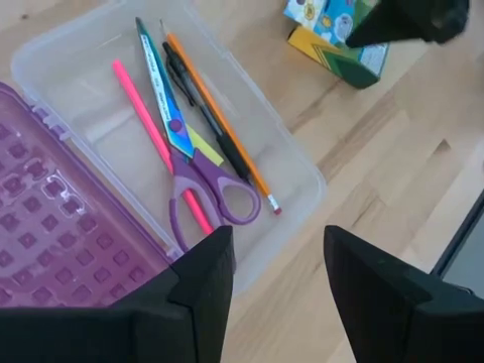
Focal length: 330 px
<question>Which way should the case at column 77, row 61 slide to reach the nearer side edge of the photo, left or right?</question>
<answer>left</answer>
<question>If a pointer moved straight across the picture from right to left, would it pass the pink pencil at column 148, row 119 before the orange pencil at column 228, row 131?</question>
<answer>no</answer>
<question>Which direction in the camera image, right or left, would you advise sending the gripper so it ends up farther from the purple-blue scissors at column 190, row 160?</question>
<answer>right</answer>
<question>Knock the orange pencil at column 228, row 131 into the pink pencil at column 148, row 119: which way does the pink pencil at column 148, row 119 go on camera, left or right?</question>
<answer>left</answer>
